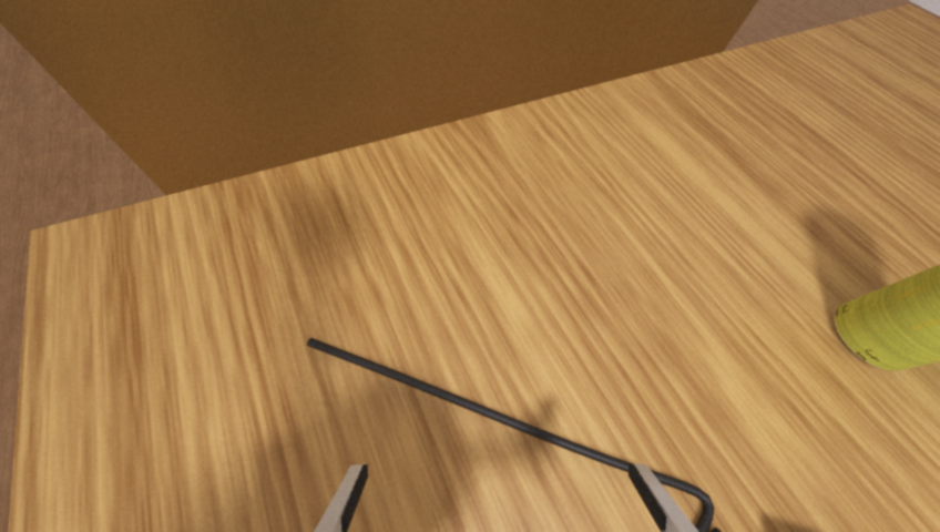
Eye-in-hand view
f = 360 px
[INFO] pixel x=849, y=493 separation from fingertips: 23.3 cm.
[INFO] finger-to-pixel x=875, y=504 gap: 24.6 cm.
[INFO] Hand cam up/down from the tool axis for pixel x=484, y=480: Down.
